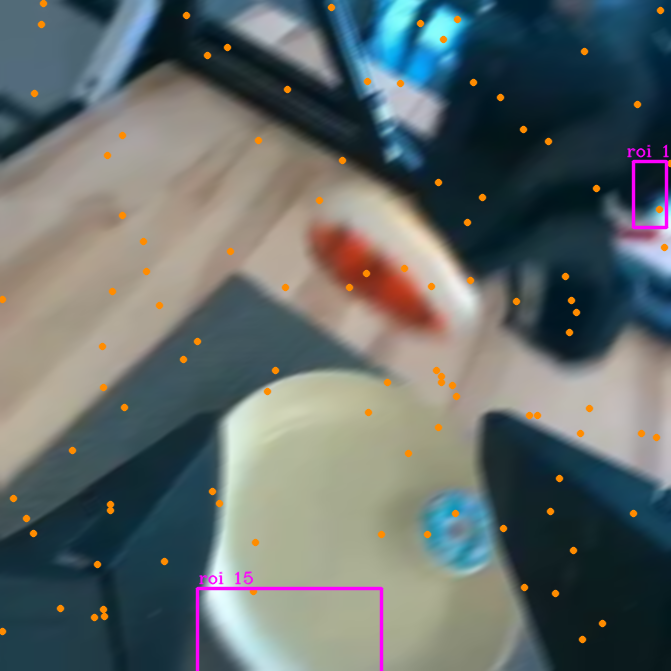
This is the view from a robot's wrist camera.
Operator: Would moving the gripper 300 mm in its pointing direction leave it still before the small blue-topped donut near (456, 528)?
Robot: nope
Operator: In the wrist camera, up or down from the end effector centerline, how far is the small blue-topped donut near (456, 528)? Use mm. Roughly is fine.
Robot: 176 mm down
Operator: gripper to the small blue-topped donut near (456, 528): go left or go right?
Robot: right
